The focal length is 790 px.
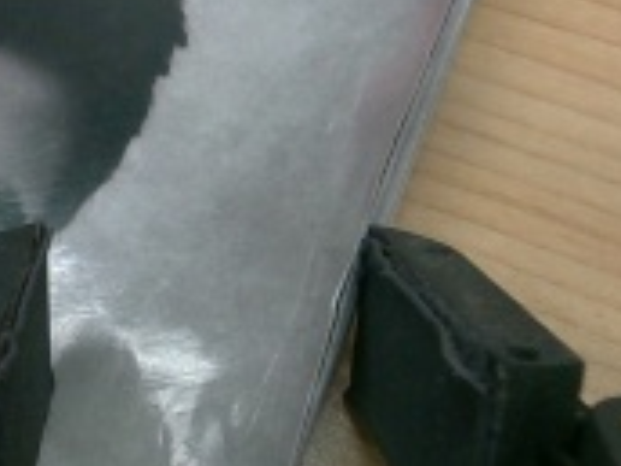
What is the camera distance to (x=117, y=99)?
0.116m

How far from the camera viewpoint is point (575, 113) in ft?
0.468

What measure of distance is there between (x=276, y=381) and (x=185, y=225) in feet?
0.078

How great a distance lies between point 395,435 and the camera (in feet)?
0.287

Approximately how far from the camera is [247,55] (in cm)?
12.2

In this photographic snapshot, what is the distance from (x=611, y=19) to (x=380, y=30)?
5.1 centimetres

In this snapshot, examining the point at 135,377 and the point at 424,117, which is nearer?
the point at 135,377

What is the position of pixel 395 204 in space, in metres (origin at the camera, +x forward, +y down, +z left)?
(0.109, -0.004, -0.011)

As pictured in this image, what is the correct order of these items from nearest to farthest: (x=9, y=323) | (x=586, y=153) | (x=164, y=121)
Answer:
1. (x=9, y=323)
2. (x=164, y=121)
3. (x=586, y=153)

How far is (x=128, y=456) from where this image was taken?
3.48 inches

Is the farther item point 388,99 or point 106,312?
point 388,99

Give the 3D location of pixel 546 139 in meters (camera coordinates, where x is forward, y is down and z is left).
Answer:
(0.140, -0.015, -0.037)

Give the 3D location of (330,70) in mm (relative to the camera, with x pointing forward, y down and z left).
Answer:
(120, -24, -2)

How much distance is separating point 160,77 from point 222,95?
1.0 centimetres

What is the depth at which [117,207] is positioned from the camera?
0.104 meters

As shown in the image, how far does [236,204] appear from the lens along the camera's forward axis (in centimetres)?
10.5

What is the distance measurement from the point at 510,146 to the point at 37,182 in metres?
0.077

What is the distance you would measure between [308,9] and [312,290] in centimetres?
5.2

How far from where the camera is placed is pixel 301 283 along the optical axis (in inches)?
3.92

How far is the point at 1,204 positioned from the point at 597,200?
91mm

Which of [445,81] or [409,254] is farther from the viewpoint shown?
[445,81]

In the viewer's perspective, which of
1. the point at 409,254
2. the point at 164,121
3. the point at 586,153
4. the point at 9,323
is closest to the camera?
the point at 9,323

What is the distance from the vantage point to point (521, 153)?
0.451ft
